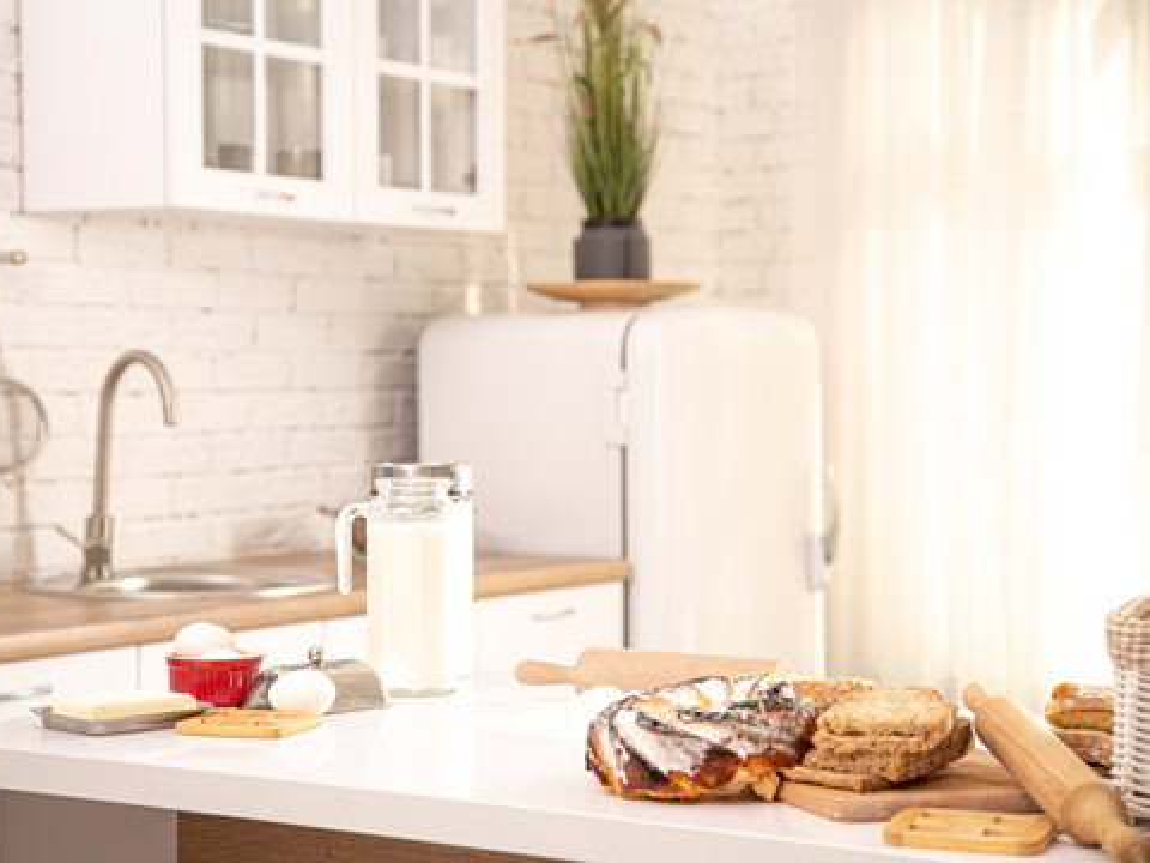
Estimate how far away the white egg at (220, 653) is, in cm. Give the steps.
Opposite edges: (200, 655), (247, 655)
Actual size: about 4.7 cm
Size in the image = 247 - 200 = 47 px
Focal length: about 2720 px
Distance from the camera = focal length * actual size / size in the image = 2720 * 4.7 / 47 = 272.0 cm
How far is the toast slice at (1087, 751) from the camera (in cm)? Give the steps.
Opposite edges: (1052, 732), (1112, 732)
Actual size: about 5.2 cm
Size in the image = 1112 - 1052 = 60 px
Distance from the camera = focal length * actual size / size in the image = 2720 * 5.2 / 60 = 235.7 cm
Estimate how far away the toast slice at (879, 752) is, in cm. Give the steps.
Opposite edges: (794, 765), (970, 747)
Actual size: about 14.7 cm
Size in the image = sqrt((970 - 794)^2 + (765 - 747)^2) = 177 px
Distance from the camera = focal length * actual size / size in the image = 2720 * 14.7 / 177 = 225.9 cm
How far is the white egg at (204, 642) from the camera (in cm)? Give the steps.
Opposite edges: (172, 644), (234, 635)
Actual size: about 6.2 cm
Size in the image = sqrt((234 - 172)^2 + (644 - 635)^2) = 63 px
Distance from the camera = focal length * actual size / size in the image = 2720 * 6.2 / 63 = 267.7 cm
